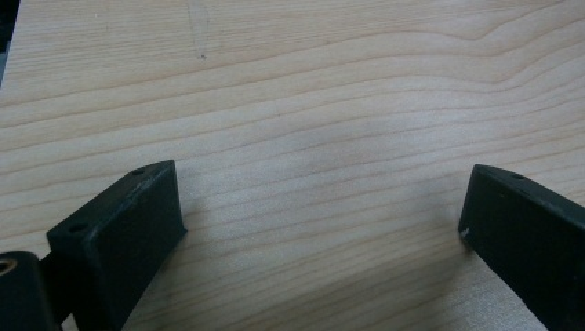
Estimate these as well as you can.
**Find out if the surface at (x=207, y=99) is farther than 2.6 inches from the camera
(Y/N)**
Y

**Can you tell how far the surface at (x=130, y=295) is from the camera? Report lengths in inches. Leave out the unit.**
2.6

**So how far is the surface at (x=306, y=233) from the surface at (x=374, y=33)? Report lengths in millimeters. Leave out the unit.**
96

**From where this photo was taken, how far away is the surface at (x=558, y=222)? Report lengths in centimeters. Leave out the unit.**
6.0

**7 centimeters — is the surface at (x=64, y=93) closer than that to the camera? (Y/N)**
N

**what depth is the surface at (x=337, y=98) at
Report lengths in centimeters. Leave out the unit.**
12.1

